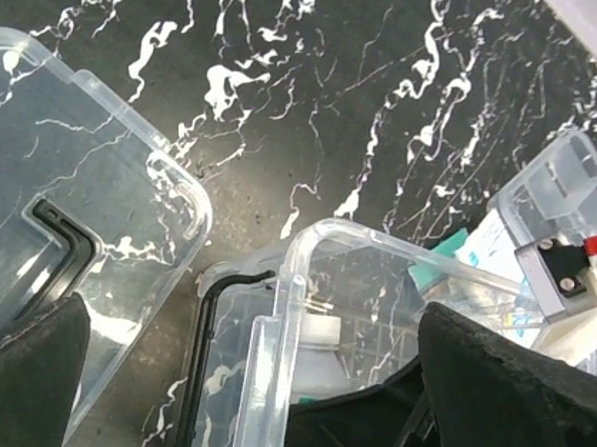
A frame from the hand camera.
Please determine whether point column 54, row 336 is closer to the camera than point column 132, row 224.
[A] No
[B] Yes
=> B
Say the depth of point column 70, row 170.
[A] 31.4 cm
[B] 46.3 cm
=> A
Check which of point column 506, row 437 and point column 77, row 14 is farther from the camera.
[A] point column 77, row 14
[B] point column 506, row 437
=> A
